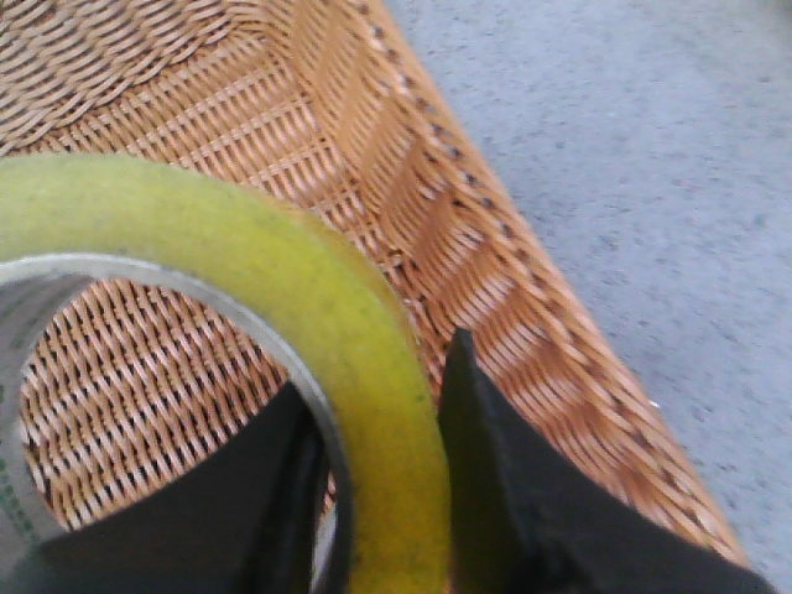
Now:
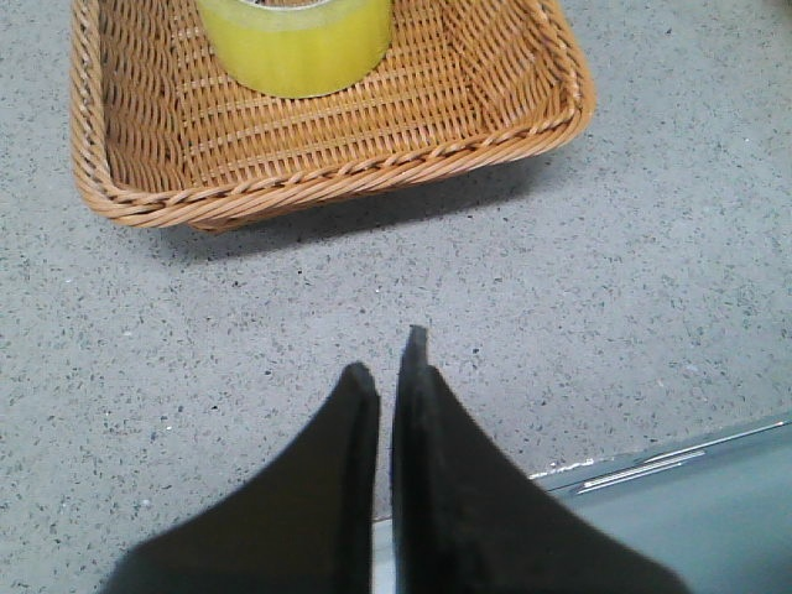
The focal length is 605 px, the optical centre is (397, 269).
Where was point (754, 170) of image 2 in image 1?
out of view
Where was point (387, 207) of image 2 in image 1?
out of view
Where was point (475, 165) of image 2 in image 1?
out of view
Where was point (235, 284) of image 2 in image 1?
out of view
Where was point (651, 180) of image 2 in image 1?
out of view
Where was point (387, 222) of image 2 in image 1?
out of view
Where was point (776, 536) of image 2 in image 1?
out of view
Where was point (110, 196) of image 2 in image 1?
out of view
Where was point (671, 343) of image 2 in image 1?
out of view
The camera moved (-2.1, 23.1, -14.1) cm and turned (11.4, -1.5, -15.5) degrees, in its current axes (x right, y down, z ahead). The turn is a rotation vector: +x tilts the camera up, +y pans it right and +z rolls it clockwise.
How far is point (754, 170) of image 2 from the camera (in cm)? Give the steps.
Same point in image 1: out of view, so can't triangulate
Estimated depth: about 35.1 cm
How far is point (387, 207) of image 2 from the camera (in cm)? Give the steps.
Same point in image 1: out of view, so can't triangulate
Estimated depth: about 34.0 cm
